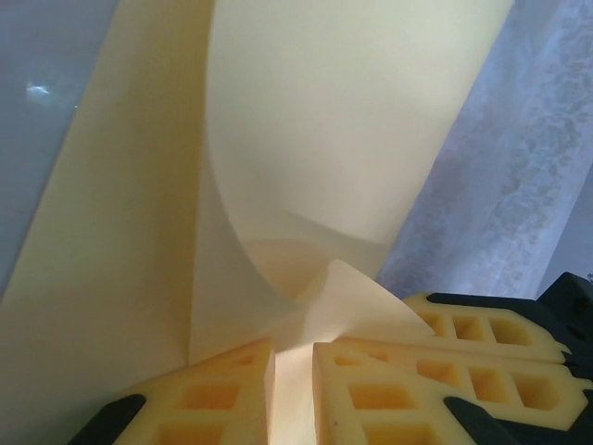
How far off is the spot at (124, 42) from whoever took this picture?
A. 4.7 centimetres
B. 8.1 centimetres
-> A
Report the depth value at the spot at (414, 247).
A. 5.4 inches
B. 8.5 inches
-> A
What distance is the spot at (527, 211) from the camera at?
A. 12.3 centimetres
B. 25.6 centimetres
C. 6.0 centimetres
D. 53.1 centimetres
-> B
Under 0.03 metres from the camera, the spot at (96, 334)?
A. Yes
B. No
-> B
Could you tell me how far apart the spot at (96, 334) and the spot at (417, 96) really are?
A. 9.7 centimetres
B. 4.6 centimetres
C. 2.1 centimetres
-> A
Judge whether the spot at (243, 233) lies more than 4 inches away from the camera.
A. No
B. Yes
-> A
